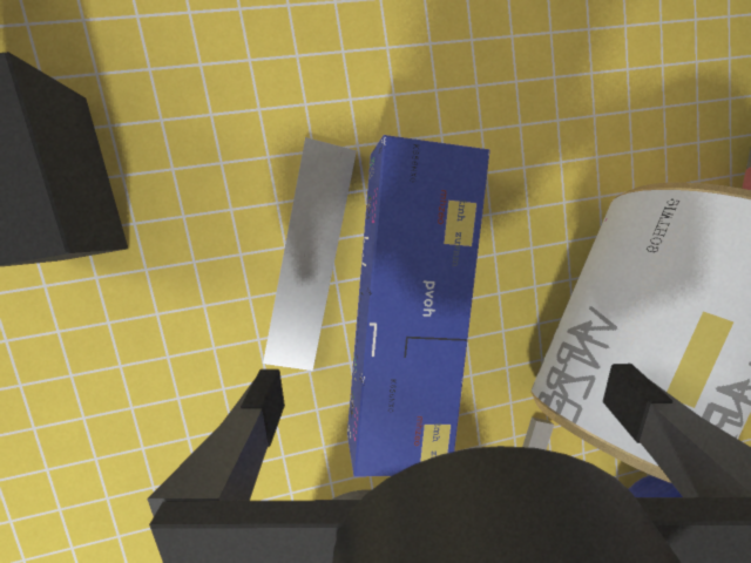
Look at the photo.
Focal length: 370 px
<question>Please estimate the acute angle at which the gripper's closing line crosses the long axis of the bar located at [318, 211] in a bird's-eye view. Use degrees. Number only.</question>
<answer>77</answer>
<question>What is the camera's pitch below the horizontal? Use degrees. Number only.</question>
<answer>78</answer>
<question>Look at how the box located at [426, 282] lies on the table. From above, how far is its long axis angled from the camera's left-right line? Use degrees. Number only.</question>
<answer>85</answer>
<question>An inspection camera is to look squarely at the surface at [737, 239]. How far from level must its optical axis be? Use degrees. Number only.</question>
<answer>58</answer>
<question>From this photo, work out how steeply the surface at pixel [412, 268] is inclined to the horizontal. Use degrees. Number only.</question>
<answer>0</answer>
